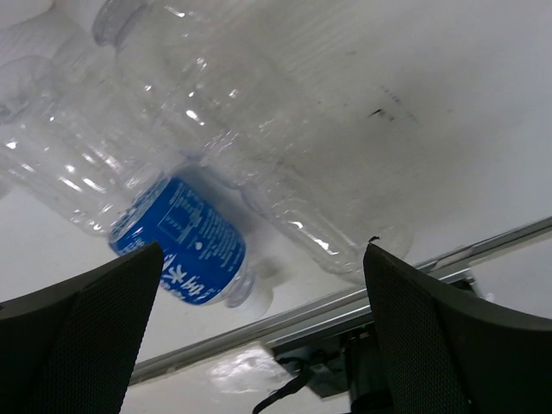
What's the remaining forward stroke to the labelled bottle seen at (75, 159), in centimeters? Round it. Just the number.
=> 9
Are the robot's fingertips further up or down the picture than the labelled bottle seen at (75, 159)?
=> down
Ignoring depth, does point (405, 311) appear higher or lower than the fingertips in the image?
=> lower
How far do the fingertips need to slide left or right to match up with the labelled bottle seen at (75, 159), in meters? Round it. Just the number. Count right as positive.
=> -0.13
